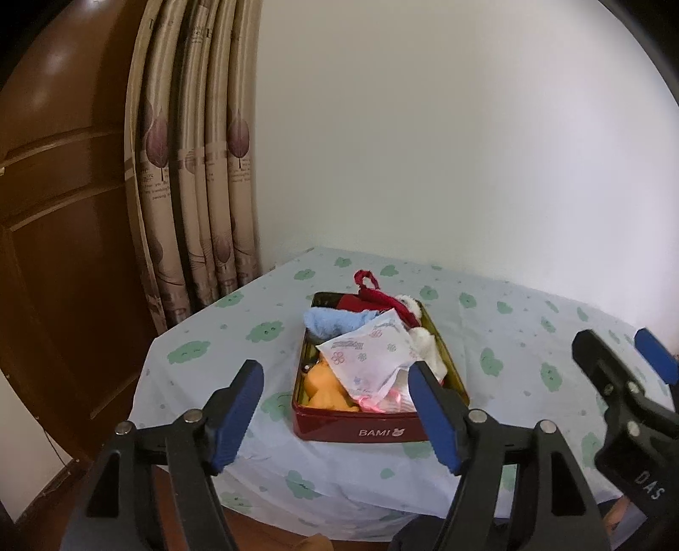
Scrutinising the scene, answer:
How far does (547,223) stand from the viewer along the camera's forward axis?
0.515 m

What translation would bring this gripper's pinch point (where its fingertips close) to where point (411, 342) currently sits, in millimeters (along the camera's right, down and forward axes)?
(78, 19, 130)

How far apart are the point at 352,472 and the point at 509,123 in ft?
2.625

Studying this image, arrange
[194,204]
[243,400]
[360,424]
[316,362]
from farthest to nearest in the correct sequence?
[194,204] → [316,362] → [360,424] → [243,400]

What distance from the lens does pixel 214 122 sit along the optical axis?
60.5cm

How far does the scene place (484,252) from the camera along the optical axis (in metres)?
0.635

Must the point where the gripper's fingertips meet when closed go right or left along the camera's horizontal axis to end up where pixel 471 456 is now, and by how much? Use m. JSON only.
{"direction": "right", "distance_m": 0.039}

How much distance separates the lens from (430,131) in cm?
55.9

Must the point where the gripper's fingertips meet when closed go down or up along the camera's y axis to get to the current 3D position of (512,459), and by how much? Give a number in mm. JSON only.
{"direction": "down", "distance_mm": 20}

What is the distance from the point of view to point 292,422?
25.1cm

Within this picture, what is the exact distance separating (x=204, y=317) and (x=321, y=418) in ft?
1.012

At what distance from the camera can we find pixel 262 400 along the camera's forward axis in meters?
0.273

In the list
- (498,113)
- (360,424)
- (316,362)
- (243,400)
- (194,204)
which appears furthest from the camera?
(194,204)

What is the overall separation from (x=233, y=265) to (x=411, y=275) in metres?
0.601

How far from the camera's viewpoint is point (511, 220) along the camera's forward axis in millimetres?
566

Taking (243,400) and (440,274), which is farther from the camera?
(440,274)

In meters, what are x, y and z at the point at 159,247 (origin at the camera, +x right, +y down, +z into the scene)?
(-0.476, -0.119, 0.580)

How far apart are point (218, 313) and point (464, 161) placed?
26.67 inches

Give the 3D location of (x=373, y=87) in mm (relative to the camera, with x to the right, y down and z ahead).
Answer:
(105, -566, 556)

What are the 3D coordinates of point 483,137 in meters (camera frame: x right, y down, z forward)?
(0.387, -0.402, 0.512)

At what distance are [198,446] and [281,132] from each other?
868 mm

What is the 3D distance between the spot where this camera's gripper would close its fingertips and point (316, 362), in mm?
163

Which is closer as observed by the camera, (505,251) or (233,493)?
(233,493)

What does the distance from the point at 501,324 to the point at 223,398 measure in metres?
0.533

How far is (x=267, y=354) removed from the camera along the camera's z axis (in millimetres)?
348

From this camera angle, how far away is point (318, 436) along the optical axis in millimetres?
230

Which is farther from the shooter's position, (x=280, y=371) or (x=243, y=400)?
(x=280, y=371)
